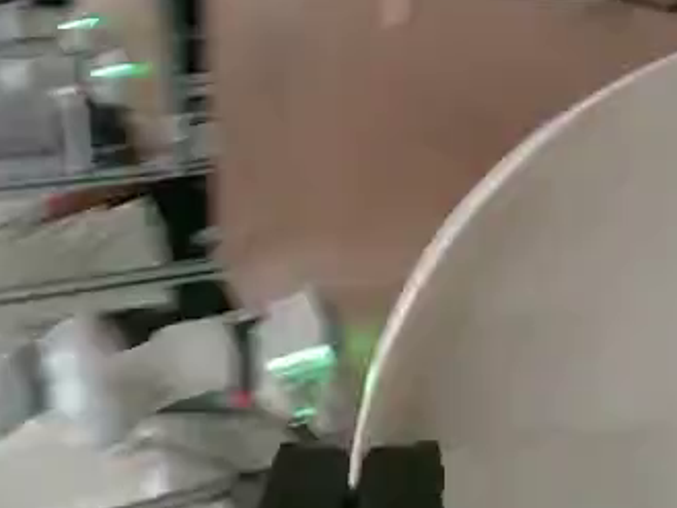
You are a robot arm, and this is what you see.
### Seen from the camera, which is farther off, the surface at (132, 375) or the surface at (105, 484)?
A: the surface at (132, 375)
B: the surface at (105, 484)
B

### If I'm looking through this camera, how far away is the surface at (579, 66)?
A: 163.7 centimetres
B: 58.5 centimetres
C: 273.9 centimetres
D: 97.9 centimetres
B

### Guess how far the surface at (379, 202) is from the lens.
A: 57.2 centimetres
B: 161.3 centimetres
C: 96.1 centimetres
C

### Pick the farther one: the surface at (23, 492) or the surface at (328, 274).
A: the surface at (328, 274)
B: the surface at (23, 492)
B

